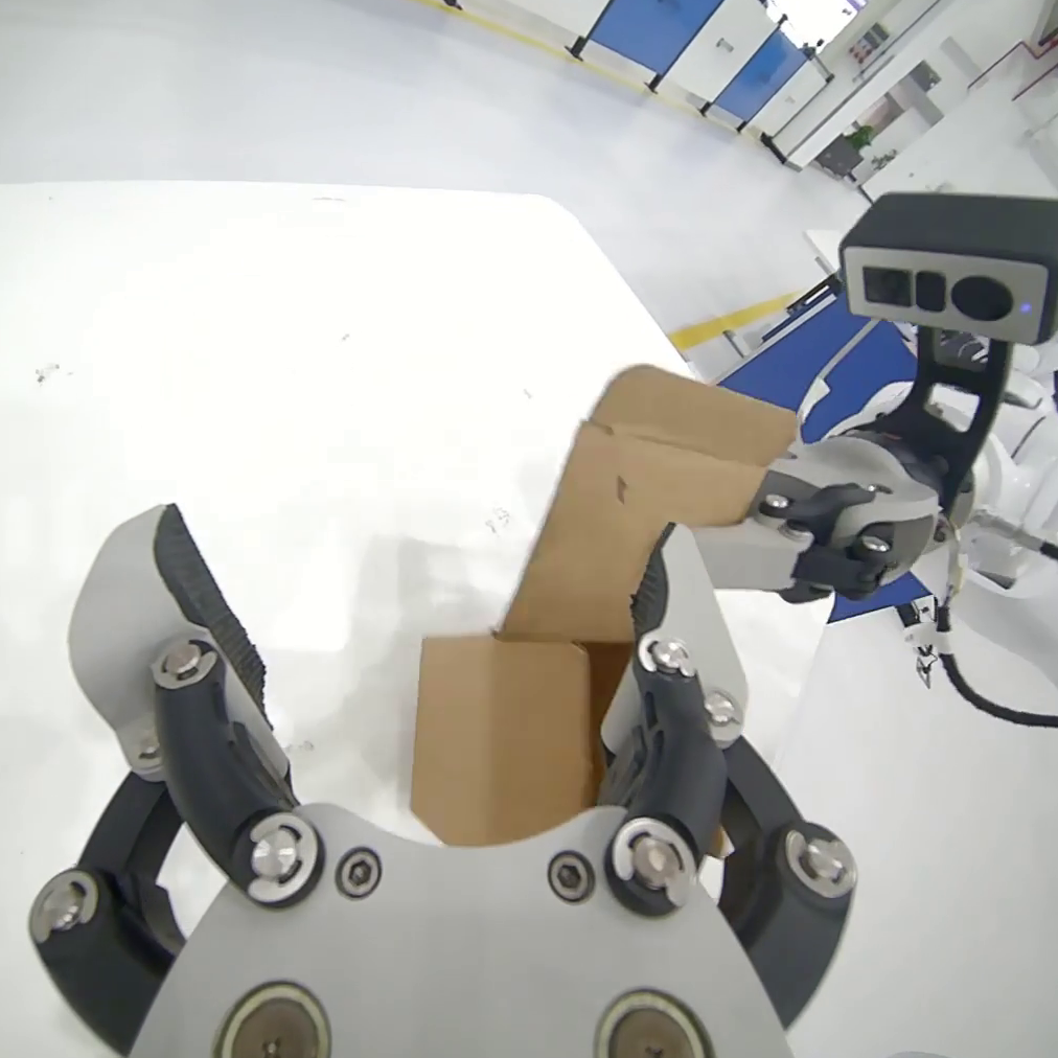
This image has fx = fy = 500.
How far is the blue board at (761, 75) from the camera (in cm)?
453.7
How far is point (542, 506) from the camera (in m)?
0.378
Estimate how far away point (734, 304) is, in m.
2.920
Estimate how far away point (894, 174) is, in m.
5.794
